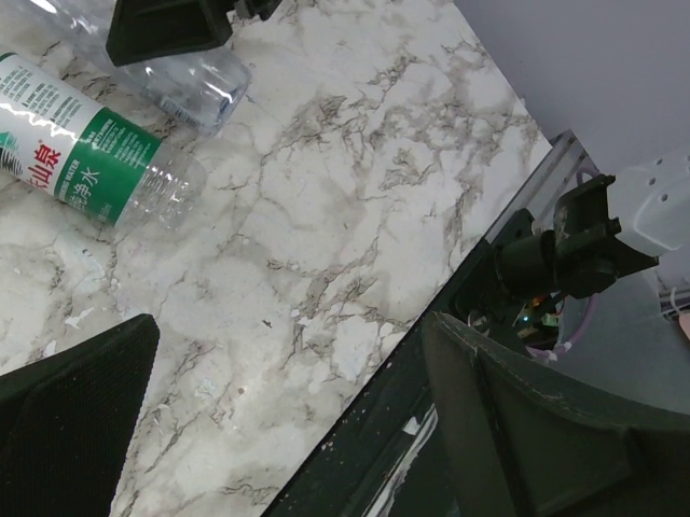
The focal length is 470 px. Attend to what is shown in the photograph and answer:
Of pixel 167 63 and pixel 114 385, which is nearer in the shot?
pixel 114 385

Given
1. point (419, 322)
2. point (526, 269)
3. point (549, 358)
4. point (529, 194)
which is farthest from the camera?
point (529, 194)

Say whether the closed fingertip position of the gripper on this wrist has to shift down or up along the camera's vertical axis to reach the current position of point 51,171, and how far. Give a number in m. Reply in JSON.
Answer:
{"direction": "up", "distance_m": 0.069}

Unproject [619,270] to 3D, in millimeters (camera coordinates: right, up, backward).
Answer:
(235, -11, -416)

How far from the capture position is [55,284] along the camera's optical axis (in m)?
0.274

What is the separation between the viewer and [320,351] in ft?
1.211

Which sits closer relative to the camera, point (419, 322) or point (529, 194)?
point (419, 322)

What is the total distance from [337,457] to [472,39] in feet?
1.854

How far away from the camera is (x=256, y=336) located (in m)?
0.341

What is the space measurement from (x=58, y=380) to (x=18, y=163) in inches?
8.53

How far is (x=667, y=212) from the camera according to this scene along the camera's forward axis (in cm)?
36.2

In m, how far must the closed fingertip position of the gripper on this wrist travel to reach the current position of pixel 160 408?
0.188

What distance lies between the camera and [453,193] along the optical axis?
52.4 centimetres

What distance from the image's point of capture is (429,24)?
59.8 cm

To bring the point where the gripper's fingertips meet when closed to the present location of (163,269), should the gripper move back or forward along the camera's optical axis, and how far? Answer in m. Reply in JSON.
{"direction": "forward", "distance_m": 0.168}

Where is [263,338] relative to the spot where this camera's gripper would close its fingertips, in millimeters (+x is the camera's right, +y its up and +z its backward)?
(-43, -40, -196)

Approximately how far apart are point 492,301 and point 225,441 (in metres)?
0.304

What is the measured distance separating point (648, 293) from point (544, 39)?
393 millimetres

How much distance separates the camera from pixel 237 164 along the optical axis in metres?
0.375

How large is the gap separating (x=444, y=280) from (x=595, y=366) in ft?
0.814

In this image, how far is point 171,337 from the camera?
0.306 meters

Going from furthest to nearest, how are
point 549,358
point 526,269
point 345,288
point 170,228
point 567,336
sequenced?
point 567,336 > point 549,358 > point 526,269 > point 345,288 > point 170,228

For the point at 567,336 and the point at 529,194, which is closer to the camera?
the point at 567,336

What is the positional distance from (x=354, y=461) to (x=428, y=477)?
73 millimetres

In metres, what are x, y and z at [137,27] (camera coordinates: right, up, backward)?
(-0.114, 0.127, -0.248)

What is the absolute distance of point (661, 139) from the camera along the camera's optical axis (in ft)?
2.133

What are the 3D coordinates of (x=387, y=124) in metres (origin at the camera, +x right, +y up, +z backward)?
(0.043, 0.140, -0.495)
